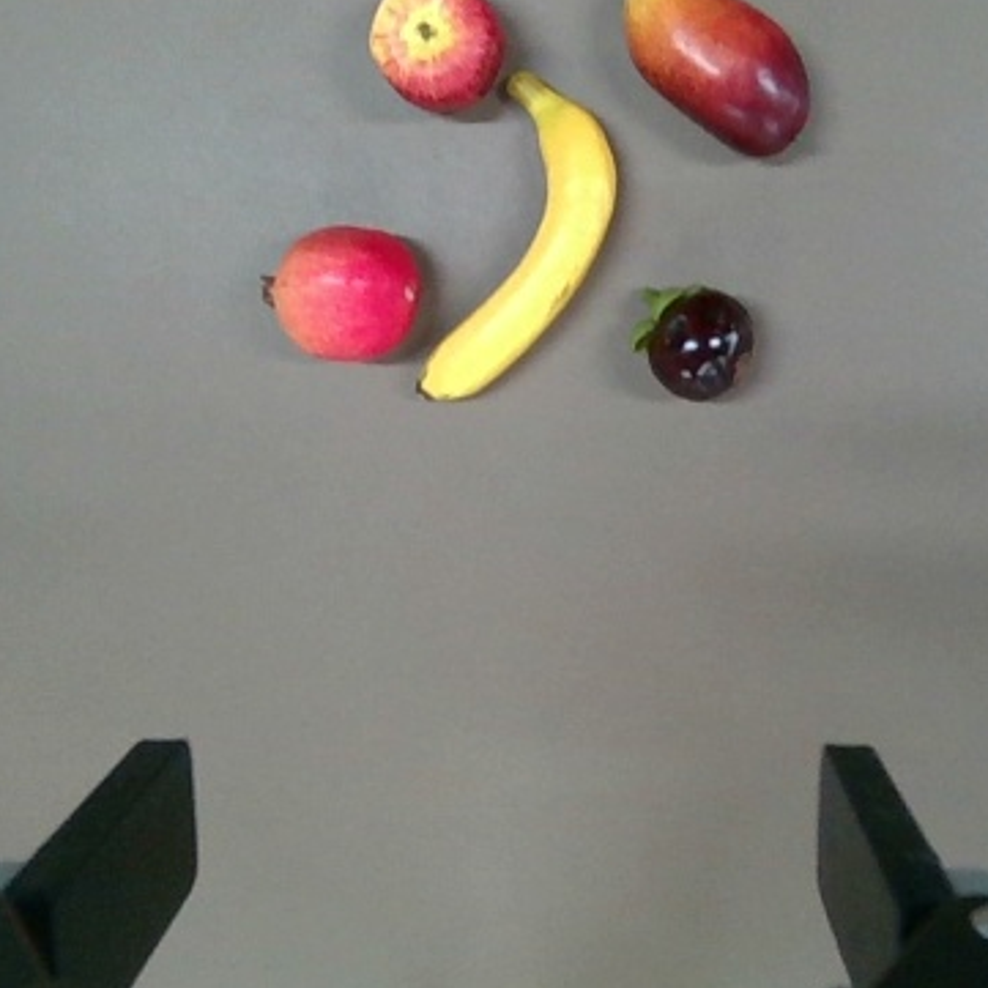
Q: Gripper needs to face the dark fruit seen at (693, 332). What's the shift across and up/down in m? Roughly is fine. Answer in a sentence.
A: For a straight-on approach to the dark fruit seen at (693, 332), shift the end effector 0.07 meters to the right and 0.06 meters up.
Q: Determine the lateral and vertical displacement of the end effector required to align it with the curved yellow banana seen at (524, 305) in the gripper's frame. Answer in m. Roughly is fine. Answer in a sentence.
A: It's 0.02 meters to the left and 0.08 meters up in the gripper's frame.
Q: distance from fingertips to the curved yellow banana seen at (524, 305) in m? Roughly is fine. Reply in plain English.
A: Straight-line range from the fingertips to the curved yellow banana seen at (524, 305): 0.44 meters.
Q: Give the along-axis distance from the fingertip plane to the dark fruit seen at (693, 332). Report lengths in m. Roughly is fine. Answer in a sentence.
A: Only counting the approach direction, the dark fruit seen at (693, 332) is forward of the fingertip plane by 0.41 meters.
